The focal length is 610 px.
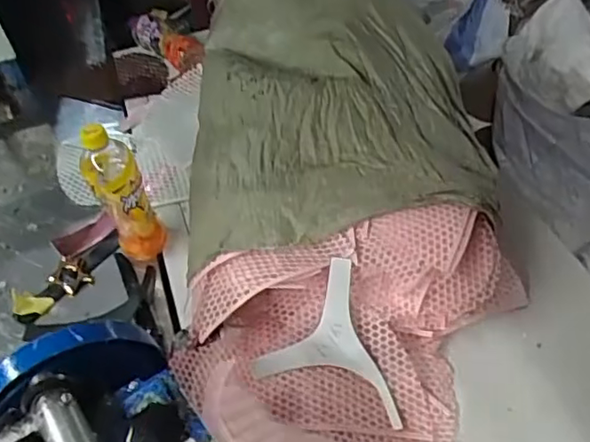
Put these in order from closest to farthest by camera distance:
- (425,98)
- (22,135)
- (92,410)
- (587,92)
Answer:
(92,410) → (425,98) → (22,135) → (587,92)

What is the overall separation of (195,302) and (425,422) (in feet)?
0.99

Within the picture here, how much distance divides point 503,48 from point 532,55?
75 millimetres

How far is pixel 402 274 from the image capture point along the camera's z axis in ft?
2.31

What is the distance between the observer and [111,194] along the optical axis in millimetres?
768

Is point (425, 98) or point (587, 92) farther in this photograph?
point (587, 92)

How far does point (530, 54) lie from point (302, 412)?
1.23 m

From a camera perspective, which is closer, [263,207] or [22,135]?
[263,207]

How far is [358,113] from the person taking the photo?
0.86m

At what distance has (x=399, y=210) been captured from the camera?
72.3 cm

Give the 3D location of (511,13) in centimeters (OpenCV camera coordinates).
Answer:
(61.9, -59.4, 175.3)

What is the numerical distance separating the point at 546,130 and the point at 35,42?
1.20 meters

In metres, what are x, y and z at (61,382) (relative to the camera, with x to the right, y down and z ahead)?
(-0.184, 0.127, 0.484)

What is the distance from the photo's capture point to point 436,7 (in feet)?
4.64

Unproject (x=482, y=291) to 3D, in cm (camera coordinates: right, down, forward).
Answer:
(22.2, 8.4, 72.5)

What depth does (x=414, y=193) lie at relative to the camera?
0.74 meters

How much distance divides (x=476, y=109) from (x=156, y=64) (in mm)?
849

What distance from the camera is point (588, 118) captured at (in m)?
1.54

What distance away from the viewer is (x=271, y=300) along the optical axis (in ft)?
2.54

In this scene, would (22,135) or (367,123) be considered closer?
(367,123)

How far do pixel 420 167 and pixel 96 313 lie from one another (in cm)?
46.4

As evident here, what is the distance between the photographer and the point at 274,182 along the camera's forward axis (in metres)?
0.80

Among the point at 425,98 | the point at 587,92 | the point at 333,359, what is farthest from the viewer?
the point at 587,92
